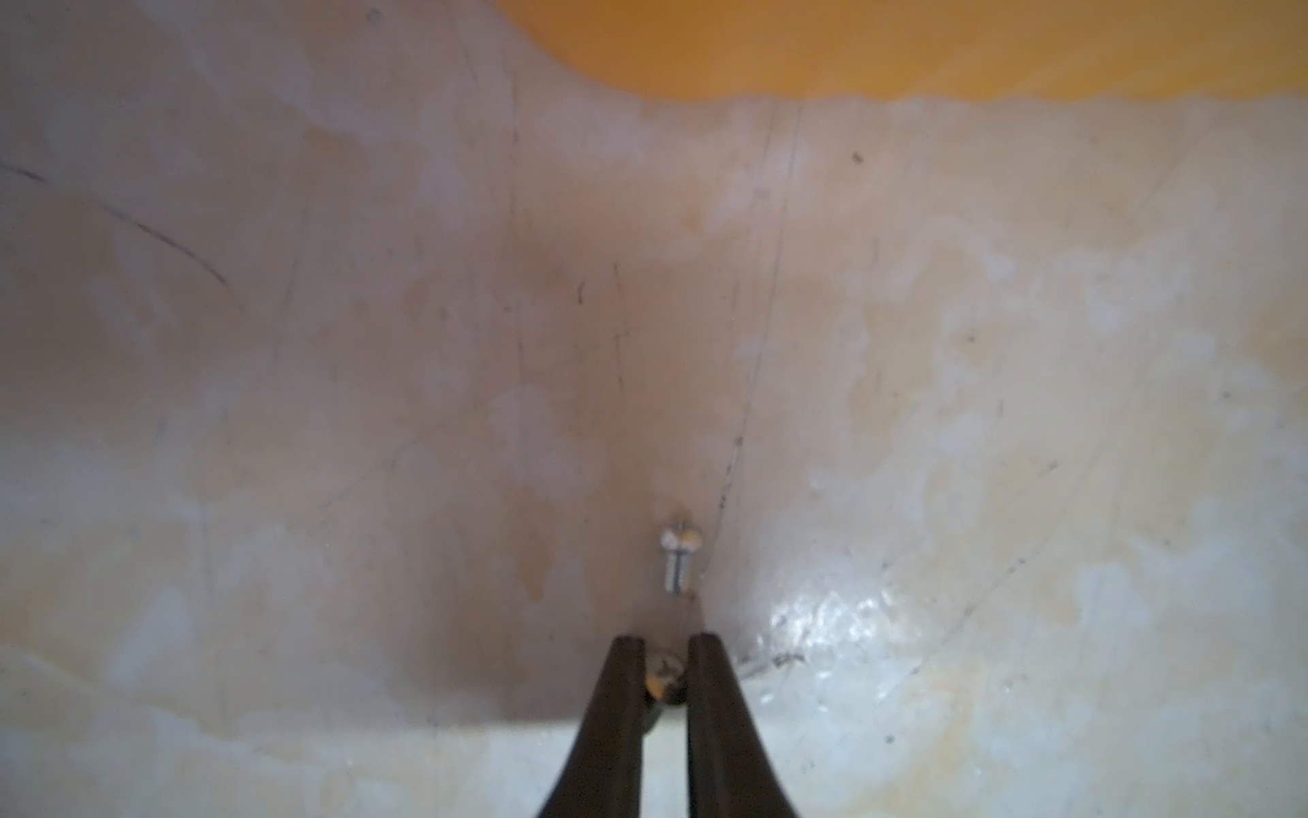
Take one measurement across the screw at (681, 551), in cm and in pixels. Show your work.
True size ≈ 1.5 cm
Endpoints: (681, 521), (681, 594)
Size in pixels = 594 - 521 = 73 px
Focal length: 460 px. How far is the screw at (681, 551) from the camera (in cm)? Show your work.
Depth = focal length · true size / size in pixels = 460 · 1.5 / 73 = 9.5 cm
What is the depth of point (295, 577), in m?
0.093
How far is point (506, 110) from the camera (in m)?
0.083
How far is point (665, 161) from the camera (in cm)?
8.5
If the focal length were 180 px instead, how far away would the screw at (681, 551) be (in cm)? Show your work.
Depth = focal length · true size / size in pixels = 180 · 1.5 / 73 = 3.7 cm
